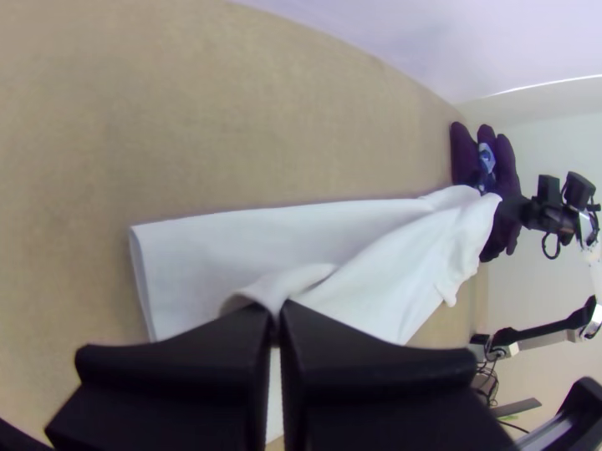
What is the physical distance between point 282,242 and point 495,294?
1.68 meters

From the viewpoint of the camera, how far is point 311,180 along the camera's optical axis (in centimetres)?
26.1

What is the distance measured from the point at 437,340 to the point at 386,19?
610mm

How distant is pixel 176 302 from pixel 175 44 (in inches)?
7.45

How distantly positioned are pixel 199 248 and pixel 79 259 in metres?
0.07

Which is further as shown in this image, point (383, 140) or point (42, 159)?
point (383, 140)

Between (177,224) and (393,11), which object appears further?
(393,11)

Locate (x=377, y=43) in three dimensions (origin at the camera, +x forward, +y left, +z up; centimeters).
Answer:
(52.1, -17.5, 39.3)

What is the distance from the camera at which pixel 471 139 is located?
579 mm

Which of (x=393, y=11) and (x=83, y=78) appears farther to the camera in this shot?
(x=393, y=11)

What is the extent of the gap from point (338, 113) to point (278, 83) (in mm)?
84

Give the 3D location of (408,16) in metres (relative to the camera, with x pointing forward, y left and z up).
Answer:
(0.416, -0.215, 0.397)

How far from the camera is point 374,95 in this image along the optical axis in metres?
0.36

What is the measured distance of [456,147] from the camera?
57.7 cm

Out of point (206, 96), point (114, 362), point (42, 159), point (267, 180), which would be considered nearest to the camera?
point (114, 362)

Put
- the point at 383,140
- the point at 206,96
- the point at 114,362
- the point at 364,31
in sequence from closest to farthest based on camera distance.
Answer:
1. the point at 114,362
2. the point at 206,96
3. the point at 383,140
4. the point at 364,31

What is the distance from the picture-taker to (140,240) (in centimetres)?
15.0

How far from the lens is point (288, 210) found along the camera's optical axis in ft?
0.74

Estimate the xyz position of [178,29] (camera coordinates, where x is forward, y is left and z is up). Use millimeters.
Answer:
(177, 94, 159)

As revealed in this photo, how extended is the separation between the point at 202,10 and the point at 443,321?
600 mm

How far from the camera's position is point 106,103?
0.14m

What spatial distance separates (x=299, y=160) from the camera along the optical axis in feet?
0.83

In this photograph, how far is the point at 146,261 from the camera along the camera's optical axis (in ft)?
0.49
